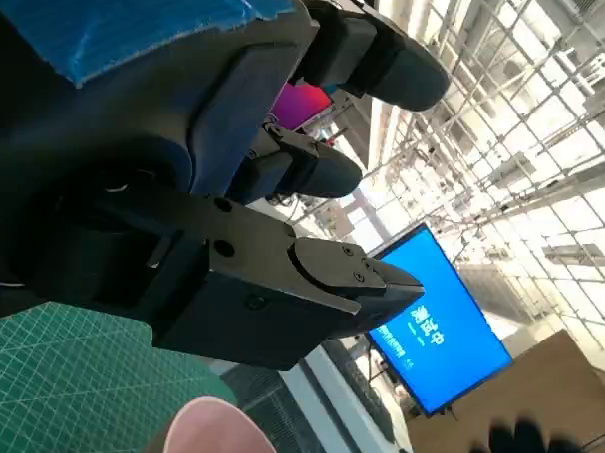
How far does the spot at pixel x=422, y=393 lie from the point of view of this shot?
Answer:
It's roughly 1154 millimeters from the lens.
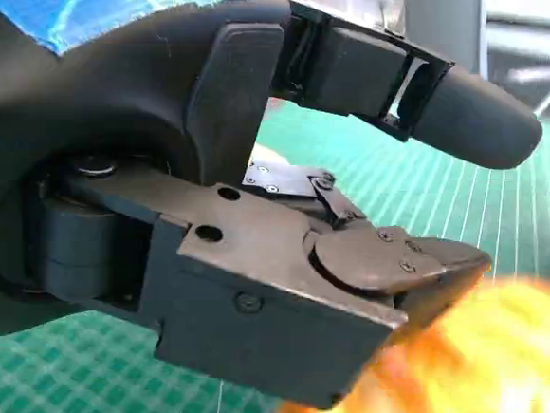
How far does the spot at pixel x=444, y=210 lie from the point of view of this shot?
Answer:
It's roughly 240 millimeters from the lens.
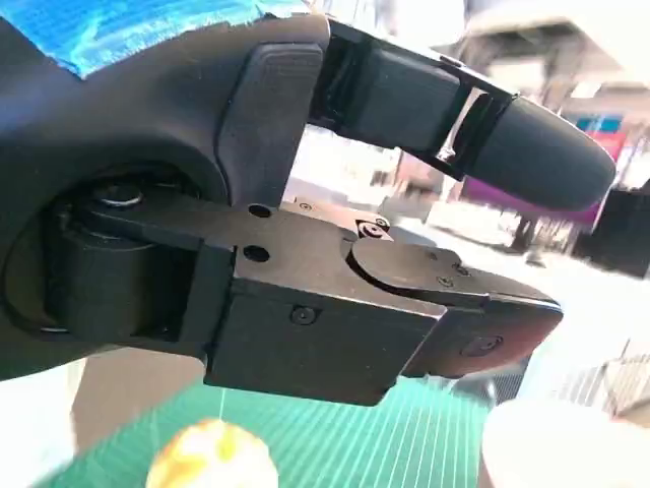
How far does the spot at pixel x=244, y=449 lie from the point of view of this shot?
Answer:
It's roughly 249 millimeters from the lens.
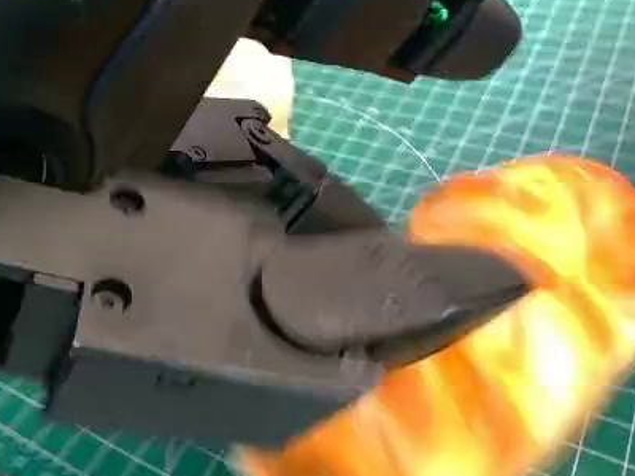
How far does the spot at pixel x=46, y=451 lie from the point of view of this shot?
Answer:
It's roughly 161 millimeters from the lens.
